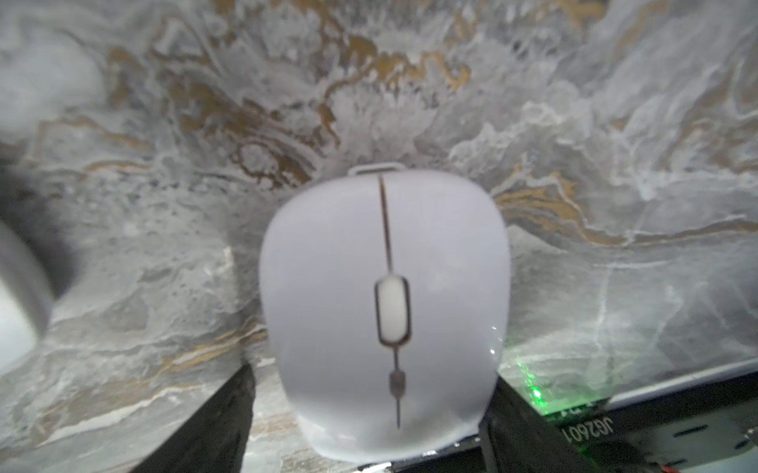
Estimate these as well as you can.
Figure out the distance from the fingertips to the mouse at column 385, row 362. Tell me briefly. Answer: The mouse at column 385, row 362 sits 3 cm from the gripper's fingertips.
